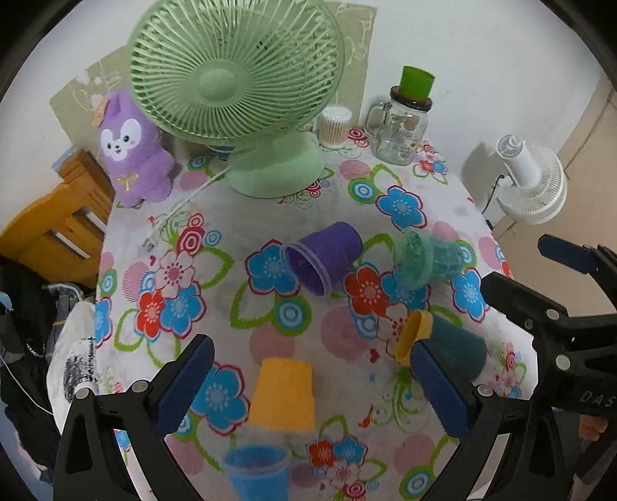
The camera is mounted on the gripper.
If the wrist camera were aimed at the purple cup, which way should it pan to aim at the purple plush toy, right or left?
left
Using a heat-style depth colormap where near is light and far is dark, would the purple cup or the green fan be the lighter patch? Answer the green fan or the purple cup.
the green fan
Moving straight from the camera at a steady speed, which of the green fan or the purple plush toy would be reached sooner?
the green fan
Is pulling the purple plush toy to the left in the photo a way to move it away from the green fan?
yes
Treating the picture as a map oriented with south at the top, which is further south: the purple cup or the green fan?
the green fan
